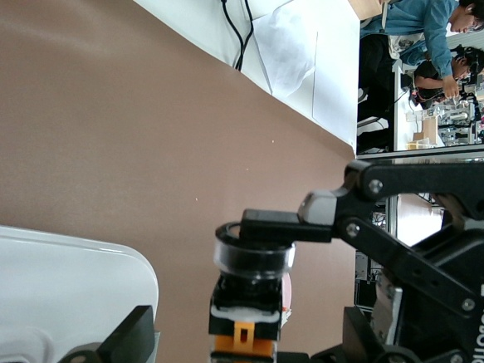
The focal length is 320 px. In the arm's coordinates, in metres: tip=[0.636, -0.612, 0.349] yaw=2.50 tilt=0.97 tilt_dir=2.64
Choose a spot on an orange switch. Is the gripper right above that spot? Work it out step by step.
Orange switch: at (243, 344)
Spot straight below the gripper: (68, 281)
Error right in the picture ≈ -0.017 m (as if seen from straight overhead; perspective puts the point's pixel right of the landing spot)
Error up in the picture ≈ -0.002 m
Picture right, in the arm's axes = (cos(yaw), sin(yaw)) = (cos(2.50), sin(2.50)) = (-0.801, 0.598)
Picture up, in the arm's axes = (-sin(yaw), cos(yaw)) = (-0.598, -0.801)
Move = error right × picture right + error up × picture up = -0.017 × (-0.801, 0.598) + (-0.002) × (-0.598, -0.801) = (0.015, -0.009) m
Target = tip + move = (0.636, -0.612) + (0.015, -0.009) = (0.651, -0.621) m
Distance to move = √(0.015² + (-0.009)²) = 0.017 m
Lined up (within 0.02 m)? 0.017 < 0.02, so yes
